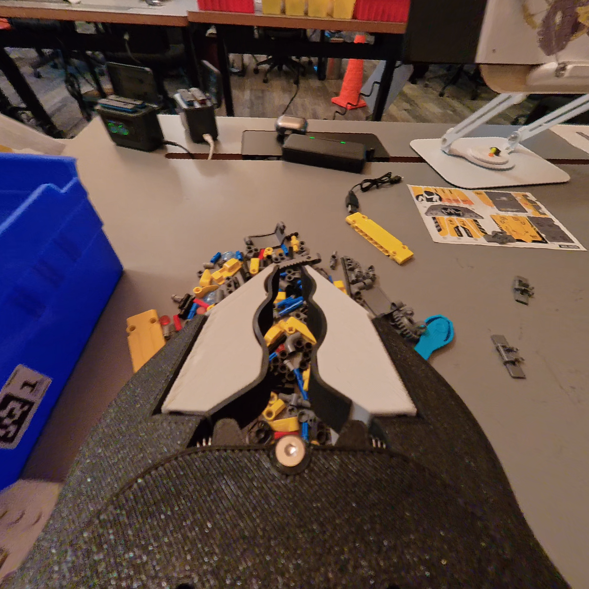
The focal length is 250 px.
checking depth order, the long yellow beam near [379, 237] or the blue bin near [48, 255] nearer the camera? The blue bin
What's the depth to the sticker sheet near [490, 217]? Approx. 0.335 m
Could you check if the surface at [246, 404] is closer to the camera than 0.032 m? No
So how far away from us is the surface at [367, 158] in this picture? Approx. 0.409 m
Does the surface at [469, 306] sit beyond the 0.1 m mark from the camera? Yes
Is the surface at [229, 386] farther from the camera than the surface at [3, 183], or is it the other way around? The surface at [3, 183]
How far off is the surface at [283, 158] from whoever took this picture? Approx. 0.394 m
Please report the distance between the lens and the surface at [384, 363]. Approx. 0.077 m
